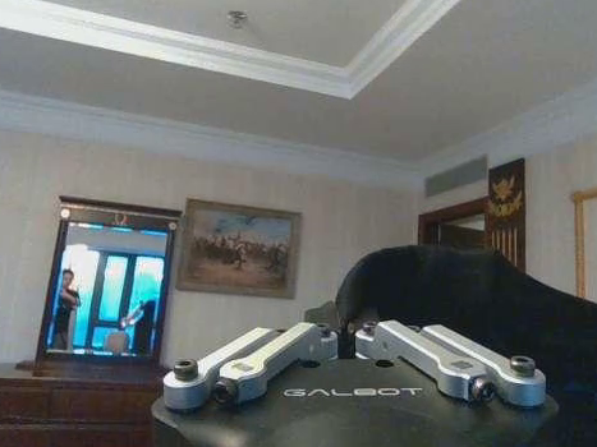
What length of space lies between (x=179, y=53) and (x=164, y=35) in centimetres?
10.8

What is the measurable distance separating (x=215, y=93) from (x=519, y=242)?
6.226ft

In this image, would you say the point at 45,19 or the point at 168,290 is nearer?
the point at 45,19

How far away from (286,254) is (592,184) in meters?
1.943

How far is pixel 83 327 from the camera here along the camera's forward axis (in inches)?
121.70

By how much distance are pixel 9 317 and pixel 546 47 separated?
318.0 centimetres

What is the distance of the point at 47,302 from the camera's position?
3.050 metres

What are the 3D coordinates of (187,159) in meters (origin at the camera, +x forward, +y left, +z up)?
(3.411, 0.750, 0.438)

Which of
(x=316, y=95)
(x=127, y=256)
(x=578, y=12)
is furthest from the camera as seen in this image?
(x=127, y=256)

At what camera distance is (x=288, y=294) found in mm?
3511

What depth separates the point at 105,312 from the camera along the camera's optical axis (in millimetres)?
3138

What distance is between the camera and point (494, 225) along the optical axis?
2.936m

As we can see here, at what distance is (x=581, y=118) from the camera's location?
8.007 ft

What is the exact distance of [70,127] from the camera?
3218 mm

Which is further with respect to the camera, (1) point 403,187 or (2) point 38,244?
(1) point 403,187

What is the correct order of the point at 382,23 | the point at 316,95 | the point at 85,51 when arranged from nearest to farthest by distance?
the point at 382,23 → the point at 85,51 → the point at 316,95

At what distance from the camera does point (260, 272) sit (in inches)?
136.56

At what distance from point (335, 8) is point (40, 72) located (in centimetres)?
171.3

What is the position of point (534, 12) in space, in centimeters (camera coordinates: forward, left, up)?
(185.7, -90.3, 80.7)

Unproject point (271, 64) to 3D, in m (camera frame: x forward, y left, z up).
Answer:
(2.595, 0.139, 0.830)

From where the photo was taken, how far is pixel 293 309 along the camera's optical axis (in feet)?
11.504

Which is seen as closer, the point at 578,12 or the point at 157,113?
the point at 578,12

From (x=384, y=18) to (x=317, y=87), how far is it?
585 millimetres
